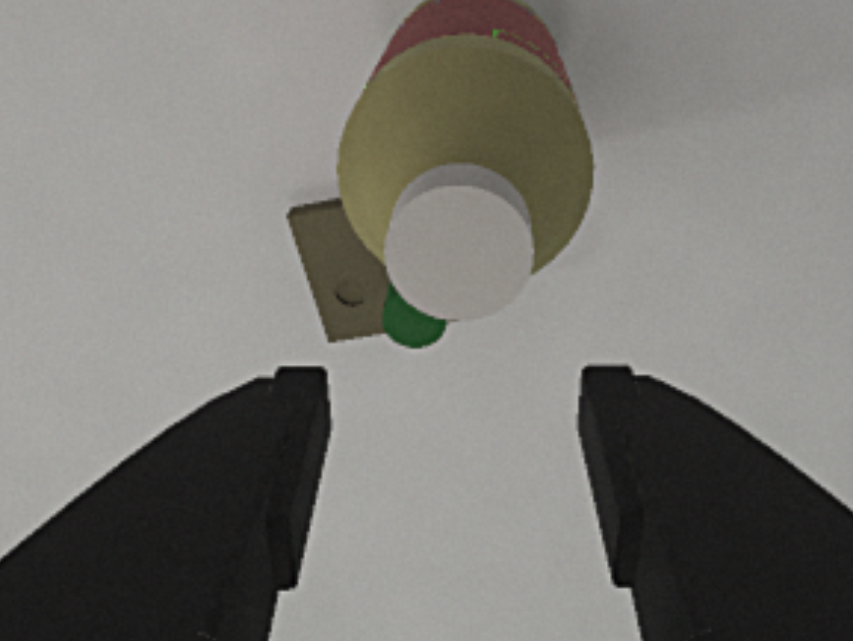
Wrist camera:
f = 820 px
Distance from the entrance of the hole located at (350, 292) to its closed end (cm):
0.3
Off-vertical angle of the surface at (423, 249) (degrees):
90
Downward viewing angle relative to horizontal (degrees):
60
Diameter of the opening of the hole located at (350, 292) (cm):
1.3
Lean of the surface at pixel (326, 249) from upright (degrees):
90
